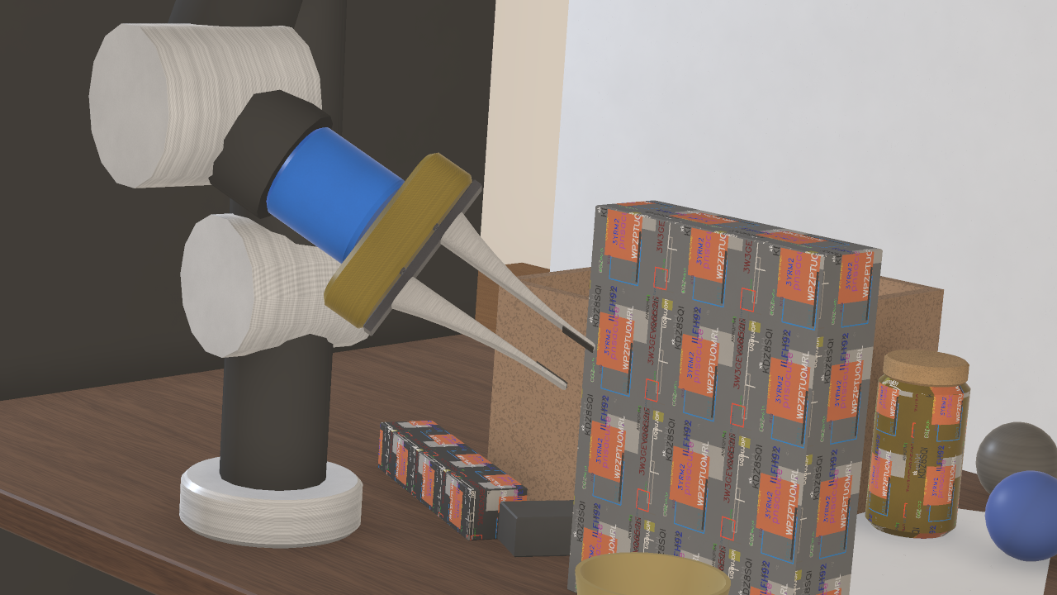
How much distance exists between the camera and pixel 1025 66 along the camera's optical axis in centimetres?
213.3

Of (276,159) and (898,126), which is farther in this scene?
(898,126)

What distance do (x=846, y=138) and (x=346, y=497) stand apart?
0.752 meters

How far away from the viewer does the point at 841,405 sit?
1.509 m

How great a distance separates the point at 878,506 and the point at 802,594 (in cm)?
34.0

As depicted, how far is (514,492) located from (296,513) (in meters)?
0.164

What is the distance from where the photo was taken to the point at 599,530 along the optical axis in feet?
5.340

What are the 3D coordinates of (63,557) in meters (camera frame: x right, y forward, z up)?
(-0.409, 2.136, -0.228)

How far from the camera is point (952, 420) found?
1.818 meters

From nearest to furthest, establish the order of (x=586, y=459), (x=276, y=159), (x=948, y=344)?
(x=276, y=159)
(x=586, y=459)
(x=948, y=344)

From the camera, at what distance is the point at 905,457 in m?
1.822

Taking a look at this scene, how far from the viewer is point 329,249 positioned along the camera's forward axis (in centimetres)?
147.8

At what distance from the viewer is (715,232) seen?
1531mm

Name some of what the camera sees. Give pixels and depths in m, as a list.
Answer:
- jar (918, 444): 1.817 m
- block (536, 527): 1.721 m

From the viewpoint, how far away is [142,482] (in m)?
1.845

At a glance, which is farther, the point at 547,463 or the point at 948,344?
the point at 948,344

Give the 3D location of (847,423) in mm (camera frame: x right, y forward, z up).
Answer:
(199, 1516, -79)

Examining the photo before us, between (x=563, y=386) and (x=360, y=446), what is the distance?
556mm
